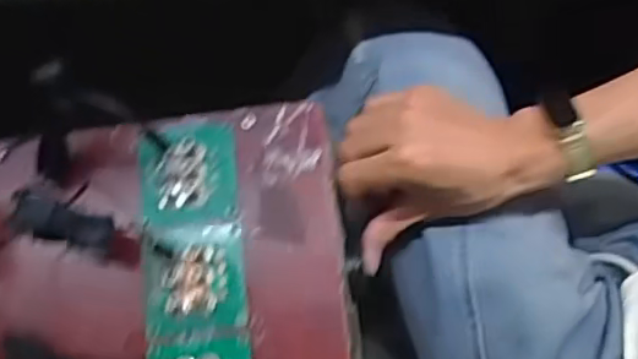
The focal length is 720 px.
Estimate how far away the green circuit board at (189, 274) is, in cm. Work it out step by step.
Endpoints: (195, 225), (195, 333)
Real size ≈ 6.7 cm
Size in pixels = 333 − 225 = 108 px
Depth = focal length × real size / size in pixels = 720 × 6.7 / 108 = 44.7 cm
